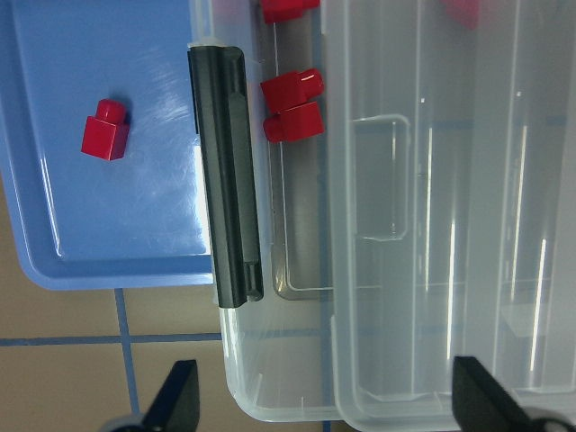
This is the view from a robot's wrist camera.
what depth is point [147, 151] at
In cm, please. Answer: 43.3 cm.
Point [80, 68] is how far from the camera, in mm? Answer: It's about 415 mm away.
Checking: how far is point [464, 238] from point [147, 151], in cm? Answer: Approximately 34.9 cm.
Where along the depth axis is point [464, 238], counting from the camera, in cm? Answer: I'd estimate 44.9 cm.
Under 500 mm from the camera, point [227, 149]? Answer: Yes
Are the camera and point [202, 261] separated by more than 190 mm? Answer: Yes
